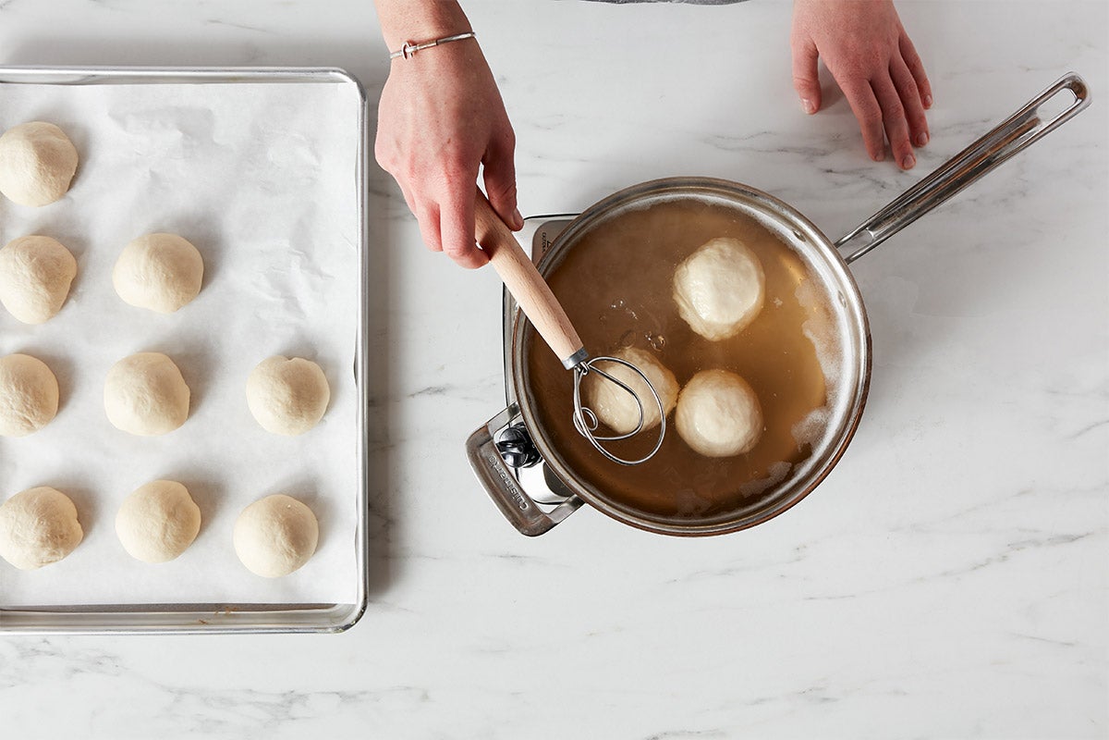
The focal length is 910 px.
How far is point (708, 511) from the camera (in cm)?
57.9
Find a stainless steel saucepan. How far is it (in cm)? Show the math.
Location: (822, 268)
Endpoints: (498, 504), (1083, 87)
Span in the image = sqrt((1083 - 498)^2 + (504 - 87)^2) = 718 px
Actual span ≈ 45.4 cm
Distance = focal length * actual span / span in the image = 910 * 45.4 / 718 = 57.5 cm
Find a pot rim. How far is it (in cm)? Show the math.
Location: (847, 316)
Endpoints: (694, 533), (741, 183)
Span in the image = sqrt((741 - 694)^2 + (533 - 183)^2) = 353 px
Actual span ≈ 22.0 cm
Distance = focal length * actual span / span in the image = 910 * 22.0 / 353 = 56.7 cm
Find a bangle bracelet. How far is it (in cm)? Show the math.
Location: (428, 44)
Endpoints: (389, 55), (472, 33)
Span in the image = sqrt((472 - 389)^2 + (55 - 33)^2) = 86 px
Actual span ≈ 5.0 cm
Distance = focal length * actual span / span in the image = 910 * 5.0 / 86 = 52.9 cm
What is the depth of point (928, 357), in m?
0.72
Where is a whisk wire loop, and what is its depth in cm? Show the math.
Location: (593, 423)
Endpoints: (582, 360), (648, 460)
Span in the image = sqrt((648 - 582)^2 + (460 - 360)^2) = 120 px
Actual span ≈ 7.4 cm
Distance = focal length * actual span / span in the image = 910 * 7.4 / 120 = 56.1 cm
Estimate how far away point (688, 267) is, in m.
0.59
